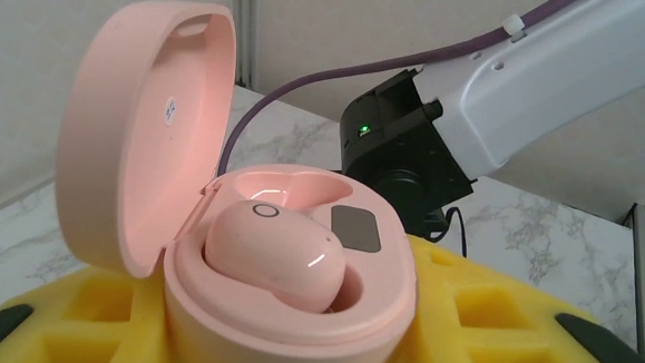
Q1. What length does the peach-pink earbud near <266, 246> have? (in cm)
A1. 2.0 cm

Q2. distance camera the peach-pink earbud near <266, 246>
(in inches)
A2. 2.3 in

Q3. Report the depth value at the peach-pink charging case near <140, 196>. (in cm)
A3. 7.1 cm

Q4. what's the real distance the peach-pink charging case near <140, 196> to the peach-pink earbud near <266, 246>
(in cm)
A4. 2.5 cm

